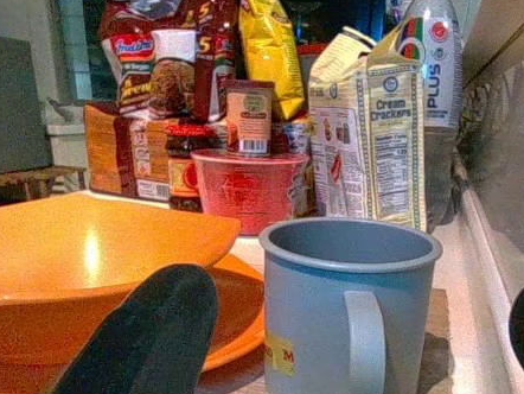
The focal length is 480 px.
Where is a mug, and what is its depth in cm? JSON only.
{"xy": [346, 319], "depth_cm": 17.9}
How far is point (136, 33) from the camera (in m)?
0.64
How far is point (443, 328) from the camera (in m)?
0.29
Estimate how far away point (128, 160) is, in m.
0.65
